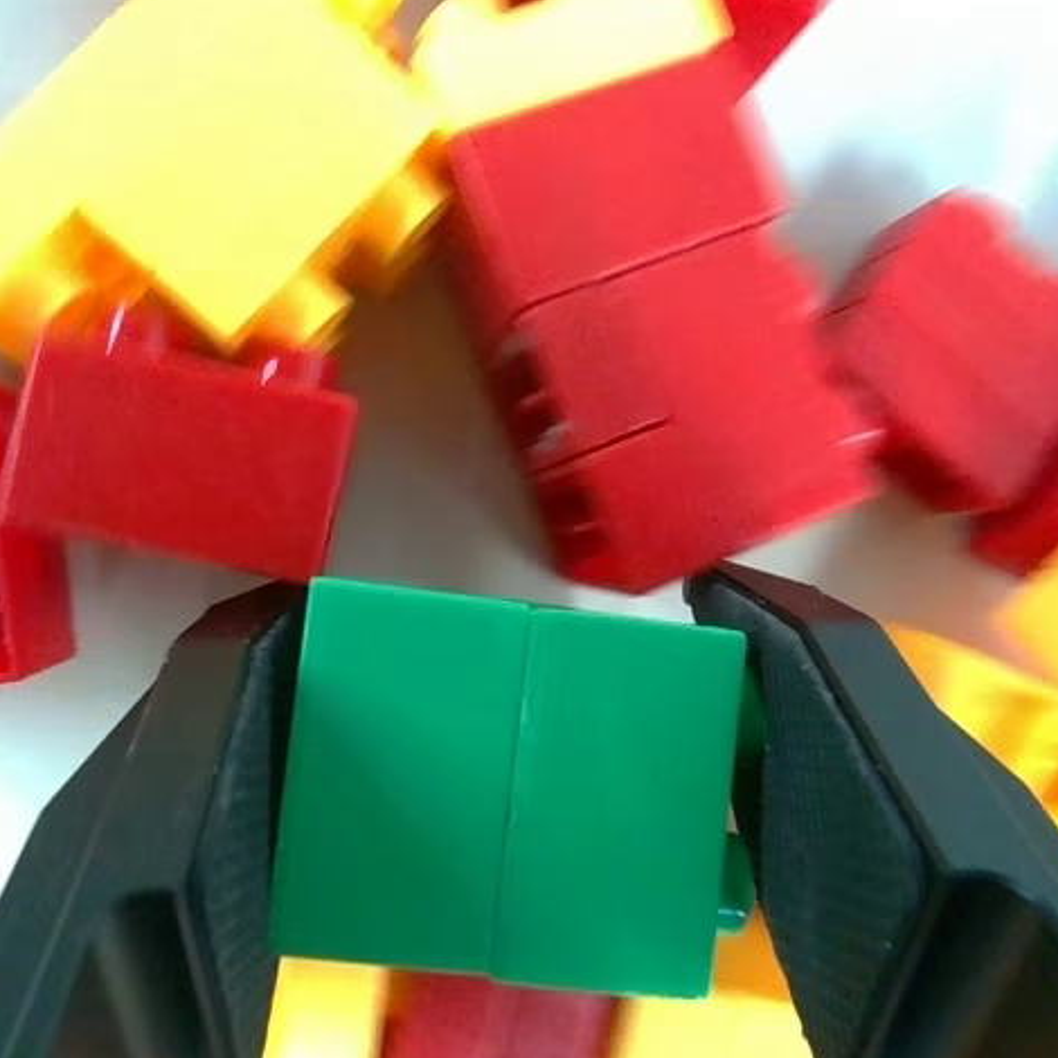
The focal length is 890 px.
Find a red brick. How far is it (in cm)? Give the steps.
Location: (172, 455)
Edges: (19, 410), (346, 474)
Apparent size = √((346 - 19)² + (474 - 410)²) = 333 px
Physical size ≈ 3.0 cm
Depth = focal length · physical size / apparent size = 890 · 3.0 / 333 = 8.0 cm
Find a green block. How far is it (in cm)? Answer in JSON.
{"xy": [512, 795], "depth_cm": 7.9}
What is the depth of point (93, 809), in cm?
6.3
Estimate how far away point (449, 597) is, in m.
0.080
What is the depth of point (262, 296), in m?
0.082
